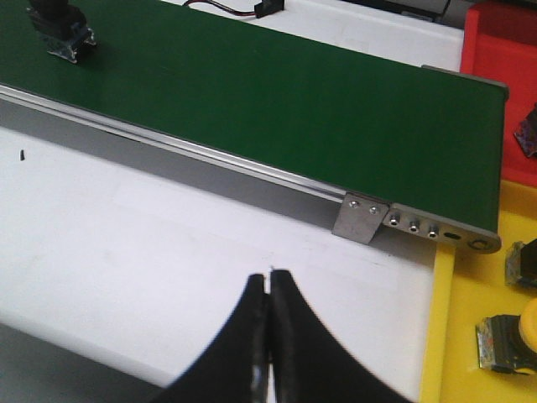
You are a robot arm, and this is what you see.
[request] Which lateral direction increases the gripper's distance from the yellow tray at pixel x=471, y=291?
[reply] left
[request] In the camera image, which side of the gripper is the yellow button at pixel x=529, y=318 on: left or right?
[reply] right
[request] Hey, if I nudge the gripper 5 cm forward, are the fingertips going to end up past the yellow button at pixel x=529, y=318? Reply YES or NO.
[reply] NO
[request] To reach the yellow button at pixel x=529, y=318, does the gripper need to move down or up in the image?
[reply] down
